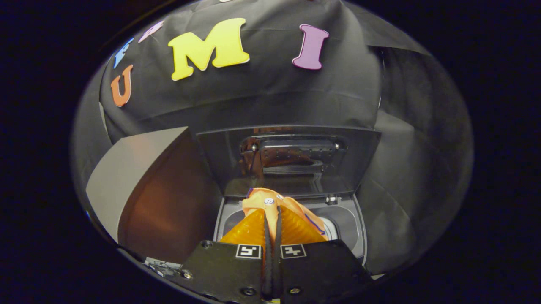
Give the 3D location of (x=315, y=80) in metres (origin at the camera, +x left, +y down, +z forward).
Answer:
(-0.179, -0.371, 0.495)

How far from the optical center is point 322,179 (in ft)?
0.895

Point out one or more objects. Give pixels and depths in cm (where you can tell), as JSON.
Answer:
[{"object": "lid", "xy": [211, 160], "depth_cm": 24.2}, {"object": "washing machine", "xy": [357, 228], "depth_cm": 24.4}, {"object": "grey box", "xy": [126, 177]}]

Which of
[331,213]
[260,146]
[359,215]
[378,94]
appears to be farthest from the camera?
[378,94]

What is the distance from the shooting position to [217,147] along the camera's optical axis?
220 mm

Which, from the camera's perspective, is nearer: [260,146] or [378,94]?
[260,146]

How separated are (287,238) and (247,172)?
193 mm

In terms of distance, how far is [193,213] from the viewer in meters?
0.246

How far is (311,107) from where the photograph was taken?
0.589m

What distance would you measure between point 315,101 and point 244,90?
32.0 centimetres

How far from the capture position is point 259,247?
6.2 cm

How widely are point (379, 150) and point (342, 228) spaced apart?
0.452 metres

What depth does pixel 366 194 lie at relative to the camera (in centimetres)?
59.1

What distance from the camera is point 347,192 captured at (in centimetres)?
31.5

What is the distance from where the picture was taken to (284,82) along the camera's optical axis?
49.8 centimetres

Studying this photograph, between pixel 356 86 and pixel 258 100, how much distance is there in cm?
44.7

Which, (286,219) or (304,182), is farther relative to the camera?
(304,182)

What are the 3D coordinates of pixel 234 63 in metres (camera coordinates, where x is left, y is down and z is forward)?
(0.157, -0.411, 0.399)
